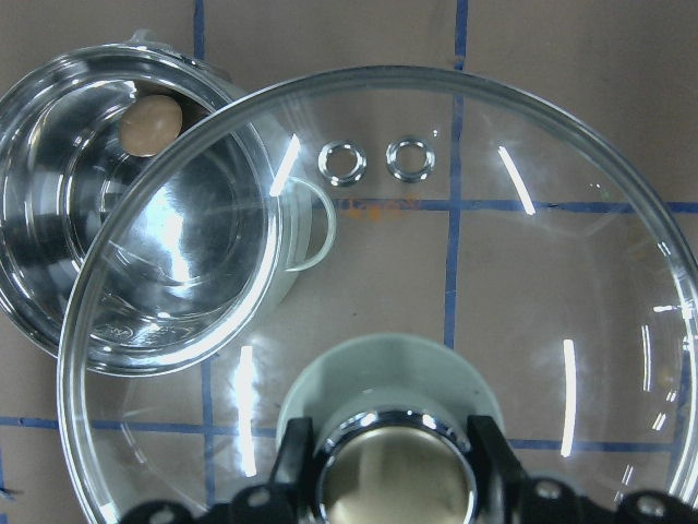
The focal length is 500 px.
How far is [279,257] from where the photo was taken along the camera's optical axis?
36.7cm

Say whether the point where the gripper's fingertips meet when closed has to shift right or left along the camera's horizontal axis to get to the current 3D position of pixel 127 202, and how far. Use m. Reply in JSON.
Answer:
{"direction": "left", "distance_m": 0.096}

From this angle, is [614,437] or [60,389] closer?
[60,389]

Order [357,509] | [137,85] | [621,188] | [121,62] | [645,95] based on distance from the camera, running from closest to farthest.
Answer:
[357,509] < [621,188] < [121,62] < [137,85] < [645,95]

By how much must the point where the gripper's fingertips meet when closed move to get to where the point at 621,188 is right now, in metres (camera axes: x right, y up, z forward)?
(0.085, 0.086, 0.023)

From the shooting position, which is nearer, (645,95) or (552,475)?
(645,95)

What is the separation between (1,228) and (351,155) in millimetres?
283

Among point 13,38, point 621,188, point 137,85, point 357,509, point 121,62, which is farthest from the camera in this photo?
point 13,38

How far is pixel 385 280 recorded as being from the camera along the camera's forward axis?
1.605ft

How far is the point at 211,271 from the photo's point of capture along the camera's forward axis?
0.43m

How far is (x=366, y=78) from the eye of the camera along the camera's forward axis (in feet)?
0.60

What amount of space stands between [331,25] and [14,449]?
0.55 metres

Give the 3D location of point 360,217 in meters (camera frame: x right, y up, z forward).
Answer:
(0.005, 0.039, 0.482)

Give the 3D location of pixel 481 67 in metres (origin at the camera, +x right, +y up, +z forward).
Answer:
(0.114, 0.174, 0.457)

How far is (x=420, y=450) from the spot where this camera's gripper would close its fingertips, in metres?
0.04

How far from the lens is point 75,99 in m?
0.38

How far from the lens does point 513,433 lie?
1.647 feet

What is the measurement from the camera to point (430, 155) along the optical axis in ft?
1.51

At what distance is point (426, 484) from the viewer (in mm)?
125

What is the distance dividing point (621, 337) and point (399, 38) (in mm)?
349

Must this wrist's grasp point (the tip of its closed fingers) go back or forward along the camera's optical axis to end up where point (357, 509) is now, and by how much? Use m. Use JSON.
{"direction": "back", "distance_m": 0.034}

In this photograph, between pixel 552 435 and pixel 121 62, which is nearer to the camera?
pixel 121 62

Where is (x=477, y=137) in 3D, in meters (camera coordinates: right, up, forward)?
(0.110, 0.110, 0.458)

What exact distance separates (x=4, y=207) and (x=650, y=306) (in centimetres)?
56.0

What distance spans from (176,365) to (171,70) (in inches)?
8.48

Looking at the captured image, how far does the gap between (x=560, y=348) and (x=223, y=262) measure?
1.071 ft

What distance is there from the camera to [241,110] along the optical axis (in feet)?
0.60
